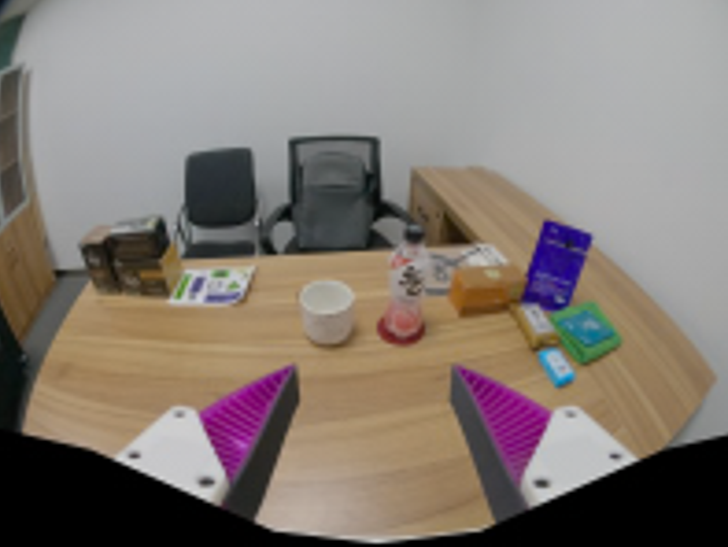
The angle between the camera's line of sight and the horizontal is 35 deg.
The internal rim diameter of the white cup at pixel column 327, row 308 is 83 millimetres.
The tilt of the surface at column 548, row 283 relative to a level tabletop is 67 deg.
